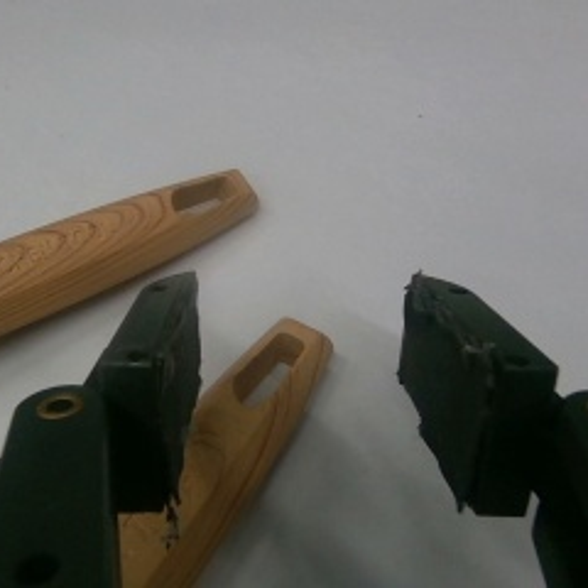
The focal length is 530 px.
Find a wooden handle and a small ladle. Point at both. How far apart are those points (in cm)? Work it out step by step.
Wooden handle: pixel (25, 282), depth ~ 13.0 cm
Small ladle: pixel (246, 410), depth ~ 11.4 cm
Offset across the image ~ 6.1 cm
Depth offset = 13.0 - 11.4 = 1.6 cm
Total distance = sqrt(offset across the image**2 + depth offset**2) = sqrt(6.1**2 + 1.6**2) = 6.3 cm
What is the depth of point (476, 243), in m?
0.167
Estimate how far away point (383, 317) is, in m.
0.149
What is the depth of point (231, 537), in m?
0.112
